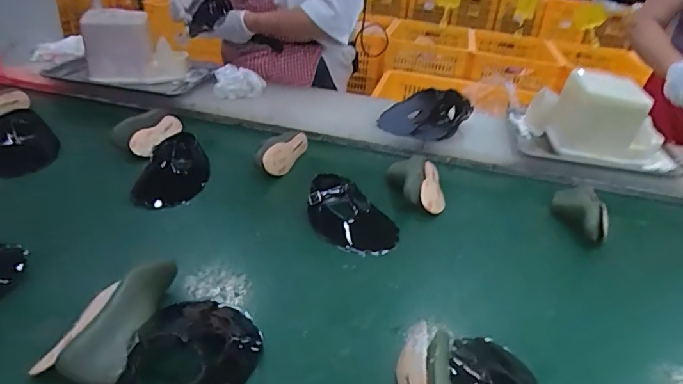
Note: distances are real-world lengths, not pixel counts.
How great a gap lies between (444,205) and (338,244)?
0.259 meters

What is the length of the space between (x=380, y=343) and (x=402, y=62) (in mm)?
1773

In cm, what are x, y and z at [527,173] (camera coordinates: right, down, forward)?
(43.7, -4.3, 108.8)

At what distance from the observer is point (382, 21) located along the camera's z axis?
2.551 m

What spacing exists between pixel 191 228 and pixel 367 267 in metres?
0.345

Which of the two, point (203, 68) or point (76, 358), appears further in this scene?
point (203, 68)

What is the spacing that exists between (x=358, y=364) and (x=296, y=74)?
3.426ft

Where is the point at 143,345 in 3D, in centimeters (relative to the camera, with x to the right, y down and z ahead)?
(-21.3, 16.6, 51.9)

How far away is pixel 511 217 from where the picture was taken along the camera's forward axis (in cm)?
92.5

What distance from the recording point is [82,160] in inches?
40.59

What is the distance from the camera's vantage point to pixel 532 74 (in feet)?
7.465

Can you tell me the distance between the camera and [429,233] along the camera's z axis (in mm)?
865

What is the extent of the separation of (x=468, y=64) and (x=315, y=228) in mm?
1664

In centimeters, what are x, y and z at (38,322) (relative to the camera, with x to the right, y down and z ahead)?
(-39.0, 16.8, 62.5)

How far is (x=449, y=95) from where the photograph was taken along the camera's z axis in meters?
1.169

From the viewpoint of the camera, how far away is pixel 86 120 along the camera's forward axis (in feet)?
4.530

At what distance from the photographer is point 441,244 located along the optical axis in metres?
0.829

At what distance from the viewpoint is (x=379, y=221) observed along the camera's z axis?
0.841m

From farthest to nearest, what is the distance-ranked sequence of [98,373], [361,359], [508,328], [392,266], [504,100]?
[504,100] → [392,266] → [508,328] → [361,359] → [98,373]

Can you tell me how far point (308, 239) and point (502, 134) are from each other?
55.1cm

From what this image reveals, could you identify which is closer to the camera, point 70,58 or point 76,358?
point 76,358

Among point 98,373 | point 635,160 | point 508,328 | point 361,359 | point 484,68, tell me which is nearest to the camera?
point 98,373

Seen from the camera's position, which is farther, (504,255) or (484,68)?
(484,68)
